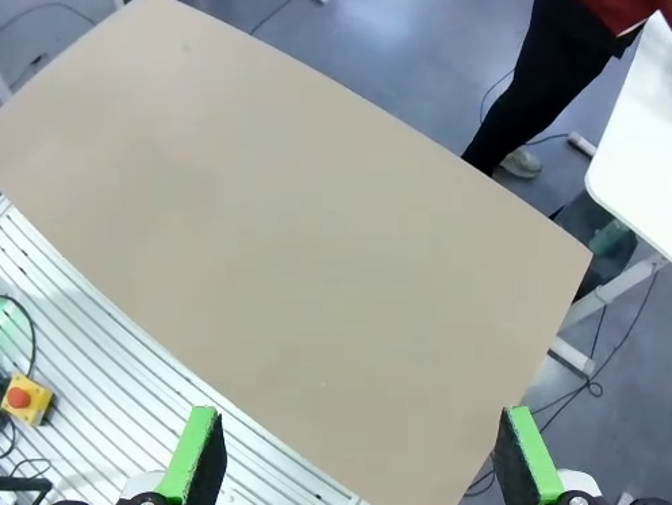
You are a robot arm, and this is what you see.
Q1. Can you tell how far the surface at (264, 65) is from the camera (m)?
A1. The surface at (264, 65) sits about 0.967 m away.

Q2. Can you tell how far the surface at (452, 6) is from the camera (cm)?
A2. Its depth is about 247.2 cm.

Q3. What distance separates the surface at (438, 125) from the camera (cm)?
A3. Close to 207.1 cm.

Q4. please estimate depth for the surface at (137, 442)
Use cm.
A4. It's roughly 77.6 cm from the lens.

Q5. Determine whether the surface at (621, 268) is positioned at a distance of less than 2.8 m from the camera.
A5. Yes.

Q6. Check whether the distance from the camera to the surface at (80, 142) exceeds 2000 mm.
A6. No.

